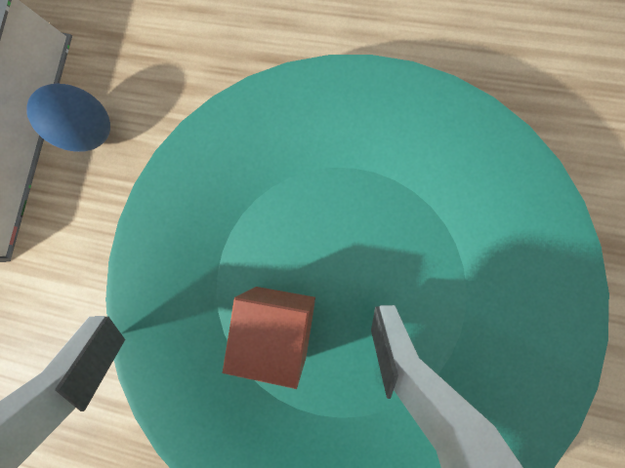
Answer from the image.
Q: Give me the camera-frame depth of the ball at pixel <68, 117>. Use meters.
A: Its depth is about 0.112 m.
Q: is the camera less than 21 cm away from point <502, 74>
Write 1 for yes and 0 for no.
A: 1
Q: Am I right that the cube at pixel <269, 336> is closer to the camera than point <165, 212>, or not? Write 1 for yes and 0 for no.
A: 1
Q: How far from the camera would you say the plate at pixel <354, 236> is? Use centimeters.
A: It's about 11.9 cm away.
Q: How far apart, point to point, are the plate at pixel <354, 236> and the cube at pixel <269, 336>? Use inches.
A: Just about 2.1 in.
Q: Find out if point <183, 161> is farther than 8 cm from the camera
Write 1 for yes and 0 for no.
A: 1
